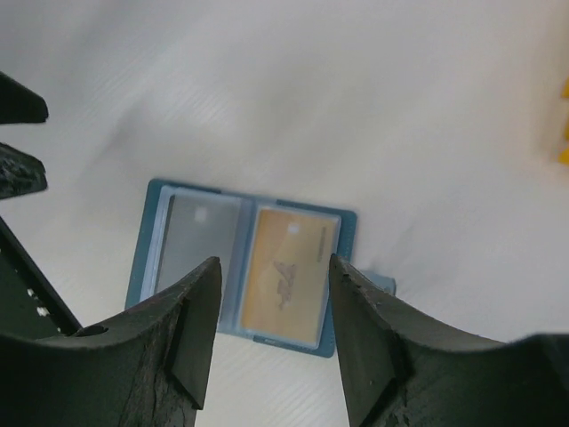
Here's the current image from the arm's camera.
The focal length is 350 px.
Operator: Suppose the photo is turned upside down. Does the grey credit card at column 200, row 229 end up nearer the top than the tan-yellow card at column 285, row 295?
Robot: no
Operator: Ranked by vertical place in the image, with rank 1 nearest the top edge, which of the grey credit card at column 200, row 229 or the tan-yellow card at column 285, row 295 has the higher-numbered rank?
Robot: the tan-yellow card
